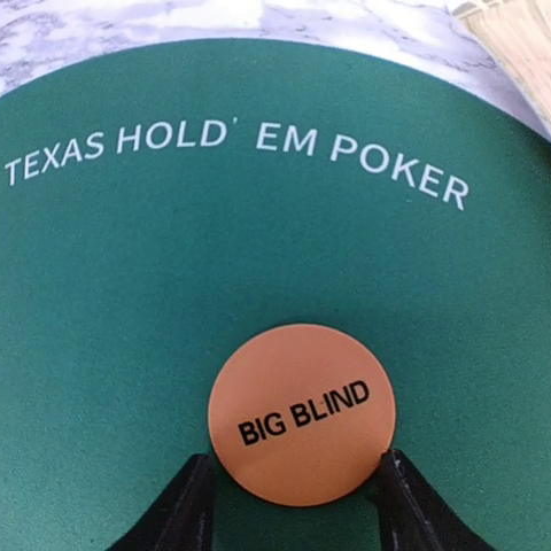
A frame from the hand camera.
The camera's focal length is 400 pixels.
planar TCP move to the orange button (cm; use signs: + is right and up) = +0.2, +1.5
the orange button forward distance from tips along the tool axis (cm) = 1.0
